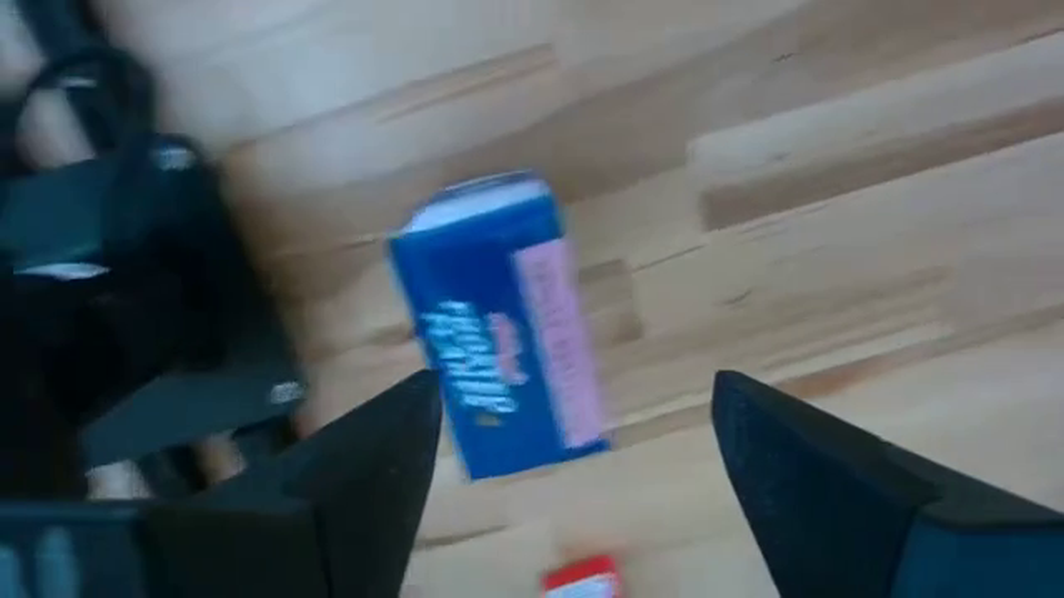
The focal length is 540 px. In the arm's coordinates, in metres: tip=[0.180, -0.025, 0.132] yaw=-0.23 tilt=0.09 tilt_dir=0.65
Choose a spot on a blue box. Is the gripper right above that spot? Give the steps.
Blue box: pixel (497, 324)
Where the gripper would land: (568, 345)
Offset right in the image ≈ -0.018 m
Offset up in the image ≈ 0.006 m
Image right, in the arm's axes = (cos(yaw), sin(yaw)) = (cos(-0.23), sin(-0.23)) = (0.974, -0.228)
Image up, in the arm's axes = (-sin(yaw), cos(yaw)) = (0.228, 0.974)
Move = offset right × image right + offset up × image up = -0.018 × (0.974, -0.228) + 0.006 × (0.228, 0.974) = (-0.016, 0.010) m
New position = tip + move = (0.180, -0.025) + (-0.016, 0.010) = (0.164, -0.015) m
Length of the move = √((-0.016)² + 0.010²) = 0.019 m
Lined up (within 0.02 m)? 0.019 < 0.02, so yes
